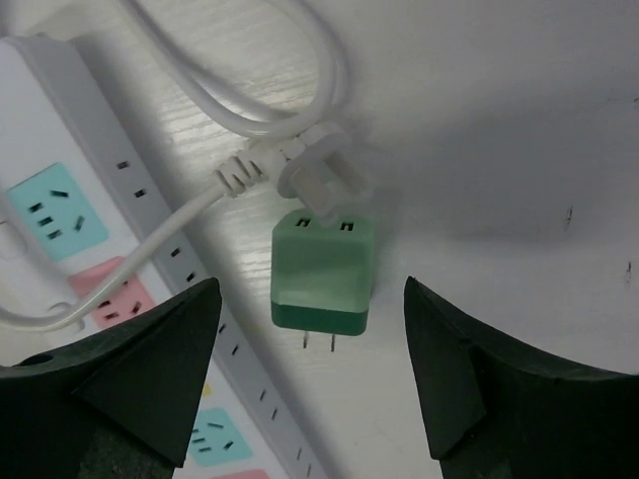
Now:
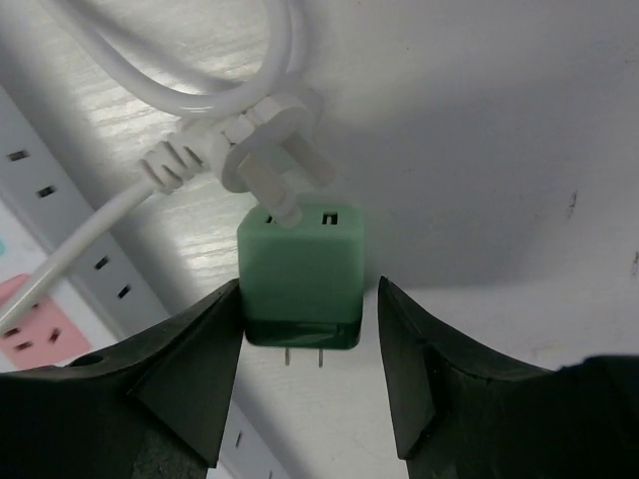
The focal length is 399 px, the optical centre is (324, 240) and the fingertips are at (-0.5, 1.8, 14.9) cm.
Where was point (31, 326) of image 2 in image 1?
[120, 299]
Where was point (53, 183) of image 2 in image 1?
[144, 187]
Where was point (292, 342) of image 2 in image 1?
[310, 326]
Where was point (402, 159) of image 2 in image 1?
[421, 175]
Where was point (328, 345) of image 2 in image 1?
[340, 331]
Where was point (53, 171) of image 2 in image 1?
[144, 178]
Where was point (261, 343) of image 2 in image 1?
[285, 326]
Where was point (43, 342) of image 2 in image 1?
[126, 313]
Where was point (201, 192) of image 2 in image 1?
[257, 198]
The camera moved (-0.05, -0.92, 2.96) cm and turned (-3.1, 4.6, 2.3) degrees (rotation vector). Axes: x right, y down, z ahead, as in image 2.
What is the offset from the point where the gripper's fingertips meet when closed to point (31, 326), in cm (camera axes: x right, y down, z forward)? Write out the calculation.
Match in image 1: (120, 299)
Lens distortion: small
With the camera's turn undone = (120, 299) rotated by (3.1, -4.6, -2.3) degrees = (82, 288)
Shift in x = 82 - 31 = 51 px
Pixels from centre = 82 - 324 = -242 px
Depth = (focal length * move right - pixels from centre * move ahead) / shift = (399 * (-0.05) - (-242) * 2.96) / 51 = (-19.95 - (-716.32)) / 51 = 696.37 / 51 = 13.7 cm
Right of the camera = (x - centre x) * depth / focal length = (31 - 324) * 13.7 / 399 = -10.1 cm
Down from the camera = (y - centre y) * depth / focal length = (326 - 240) * 13.7 / 399 = 3.0 cm
From the fingertips = (right, down, depth) - fingertips = (-10.1, 3.0, 13.7) - (-0.5, 1.8, 14.9) = (-9.6, 1.2, -1.2) cm
Is that point where the fingertips would close? no
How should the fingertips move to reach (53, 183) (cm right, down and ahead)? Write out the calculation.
Match in image 1: (144, 187)
Lens distortion: small
With the camera's turn undone = (144, 187) rotated by (3.1, -4.6, -2.3) degrees = (100, 170)
Shift in x = 100 - 53 = 47 px
Pixels from centre = 100 - 324 = -224 px
Depth = (focal length * move right - pixels from centre * move ahead) / shift = (399 * (-0.05) - (-224) * 2.96) / 47 = (-19.95 - (-663.04)) / 47 = 643.09 / 47 = 13.7 cm
Right of the camera = (x - centre x) * depth / focal length = (53 - 324) * 13.7 / 399 = -9.3 cm
Down from the camera = (y - centre y) * depth / focal length = (183 - 240) * 13.7 / 399 = -2.0 cm
From the fingertips = (right, down, depth) - fingertips = (-9.3, -2.0, 13.7) - (-0.5, 1.8, 14.9) = (-8.8, -3.8, -1.2) cm
Is that point where the fingertips would close? no
